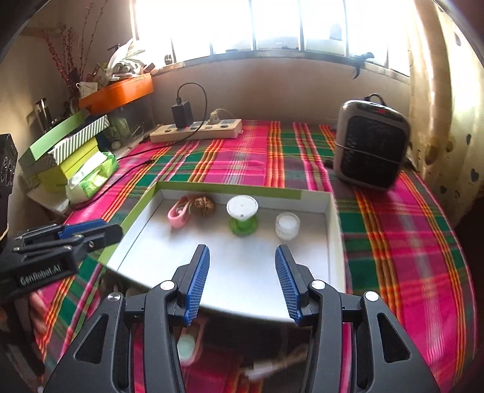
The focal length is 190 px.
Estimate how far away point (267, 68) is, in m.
0.432
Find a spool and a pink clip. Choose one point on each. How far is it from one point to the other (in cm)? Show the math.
Spool: pixel (242, 208), depth: about 19.9 cm
Pink clip: pixel (178, 214), depth: about 22.8 cm
Difference in the image plane: about 8.2 cm
Depth difference = 22.8 - 19.9 = 2.9 cm
Straight-line distance = sqrt(difference in the image plane^2 + depth difference^2) = sqrt(8.2^2 + 2.9^2) = 8.7 cm
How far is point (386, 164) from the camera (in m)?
0.203
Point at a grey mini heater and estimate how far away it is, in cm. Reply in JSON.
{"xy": [372, 134], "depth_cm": 19.5}
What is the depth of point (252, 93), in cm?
49.1
